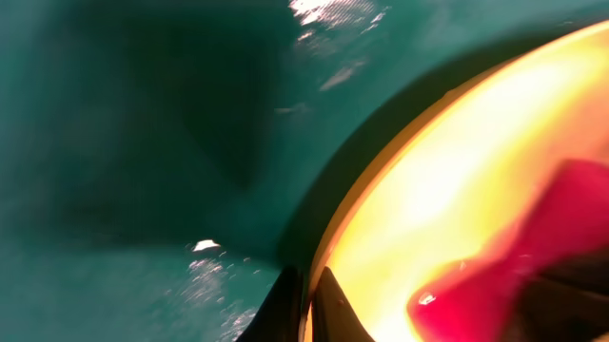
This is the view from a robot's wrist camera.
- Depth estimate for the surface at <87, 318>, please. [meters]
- 0.094 m or so.
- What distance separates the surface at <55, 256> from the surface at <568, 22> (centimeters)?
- roughly 16.3 cm
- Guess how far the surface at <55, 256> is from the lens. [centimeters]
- Looks like 8.5 cm.
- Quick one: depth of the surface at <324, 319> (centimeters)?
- Somewhere near 6.3 cm.
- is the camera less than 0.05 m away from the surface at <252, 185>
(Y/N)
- N
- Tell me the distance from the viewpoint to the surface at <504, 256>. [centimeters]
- 11.3 cm from the camera.
